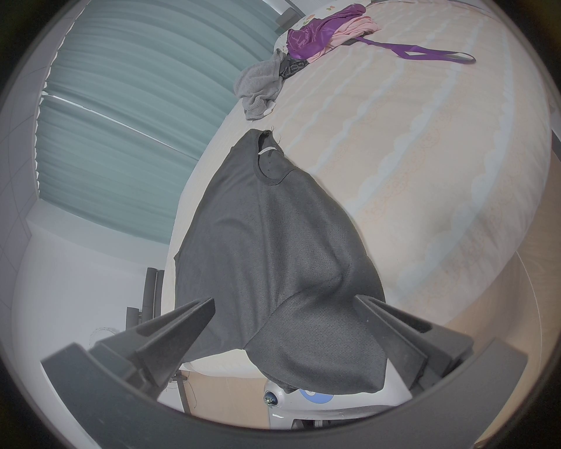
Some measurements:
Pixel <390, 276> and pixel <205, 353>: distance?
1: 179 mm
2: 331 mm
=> 2
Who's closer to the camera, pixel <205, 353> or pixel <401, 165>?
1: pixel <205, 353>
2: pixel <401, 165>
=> 2
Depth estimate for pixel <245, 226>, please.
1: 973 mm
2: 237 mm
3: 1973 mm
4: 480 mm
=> 2
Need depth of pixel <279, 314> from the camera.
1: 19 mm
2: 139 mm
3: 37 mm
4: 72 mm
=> 2
